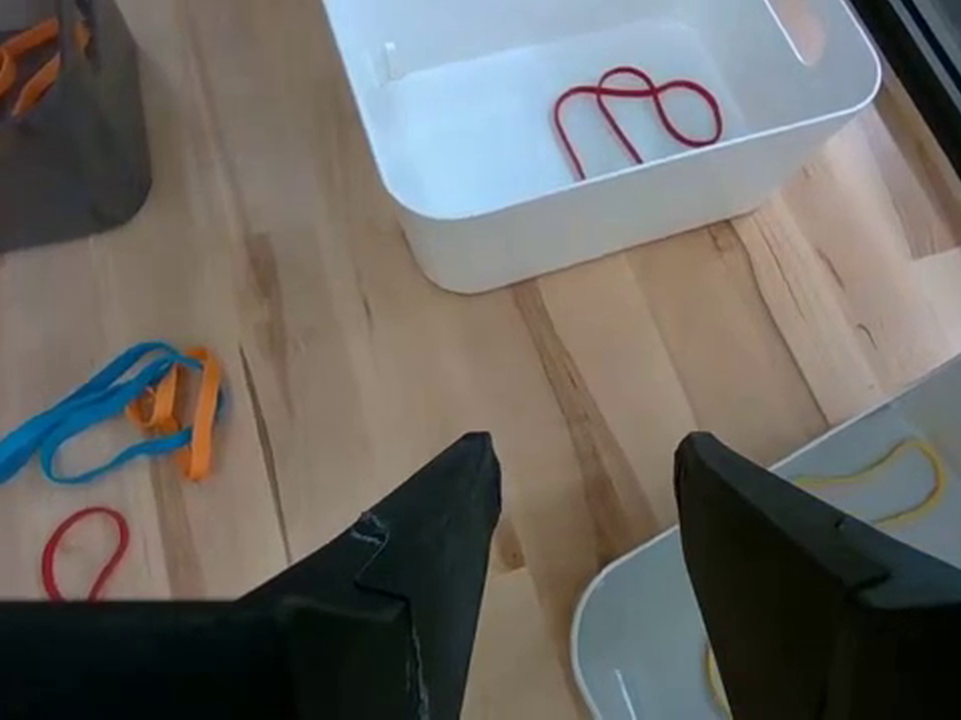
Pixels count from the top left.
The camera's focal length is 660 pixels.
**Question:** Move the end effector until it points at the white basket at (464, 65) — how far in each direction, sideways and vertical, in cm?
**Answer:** left by 4.8; up by 7.7

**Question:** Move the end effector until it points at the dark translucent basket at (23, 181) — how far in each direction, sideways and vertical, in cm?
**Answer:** left by 20.5; up by 3.1

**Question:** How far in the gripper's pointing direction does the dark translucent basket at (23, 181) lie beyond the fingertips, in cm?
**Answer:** 15.6

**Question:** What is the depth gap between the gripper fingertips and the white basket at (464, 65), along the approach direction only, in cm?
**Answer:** 26.3

